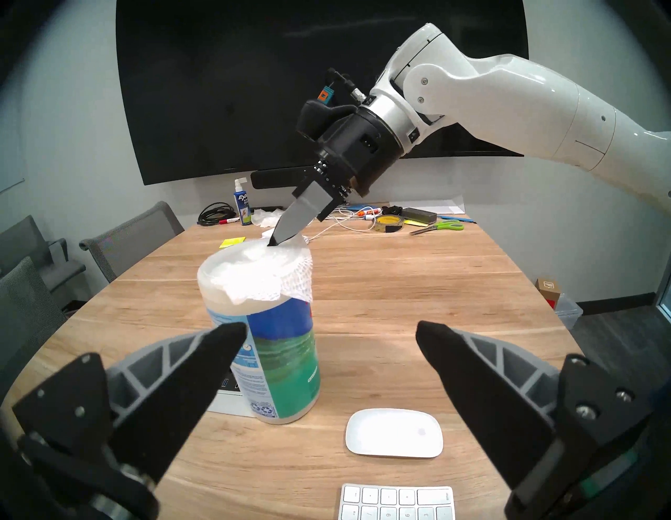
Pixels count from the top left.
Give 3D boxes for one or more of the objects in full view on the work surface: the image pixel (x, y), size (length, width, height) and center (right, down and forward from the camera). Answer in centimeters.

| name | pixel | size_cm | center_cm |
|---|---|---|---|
| white computer mouse | [390, 432] | [10.9, 5.2, 1.8] | [6.8, 20.4, 27.8] |

